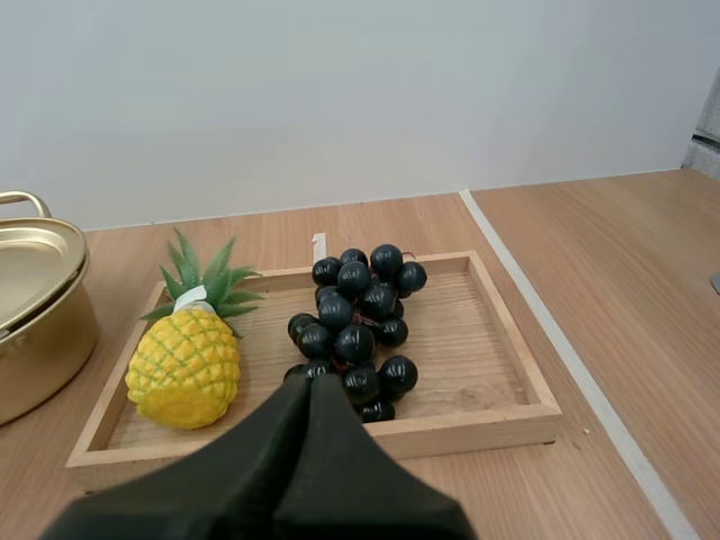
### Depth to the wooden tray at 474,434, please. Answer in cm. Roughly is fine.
Somewhere near 23 centimeters.

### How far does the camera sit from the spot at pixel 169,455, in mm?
It's 225 millimeters away.

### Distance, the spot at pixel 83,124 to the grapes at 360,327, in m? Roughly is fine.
roughly 0.36 meters

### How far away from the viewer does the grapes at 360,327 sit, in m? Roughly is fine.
I'd say 0.24 meters.

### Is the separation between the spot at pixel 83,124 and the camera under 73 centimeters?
yes

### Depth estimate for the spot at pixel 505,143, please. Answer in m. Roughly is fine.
Around 0.47 meters.

